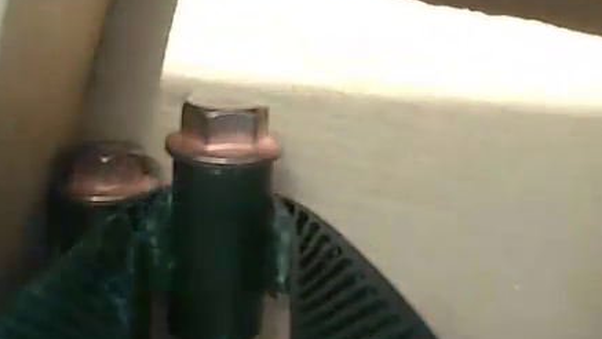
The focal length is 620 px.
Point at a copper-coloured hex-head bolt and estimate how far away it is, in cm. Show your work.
Pixel: (216, 137)
Endpoints: (178, 131), (275, 138)
Apparent size = sqrt((275 - 178)^2 + (138 - 131)^2) = 97 px
Real size ≈ 1.8 cm
Depth = focal length * real size / apparent size = 620 * 1.8 / 97 = 11.5 cm
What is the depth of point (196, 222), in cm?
11.0
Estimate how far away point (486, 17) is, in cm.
13.6
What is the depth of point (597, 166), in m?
0.138
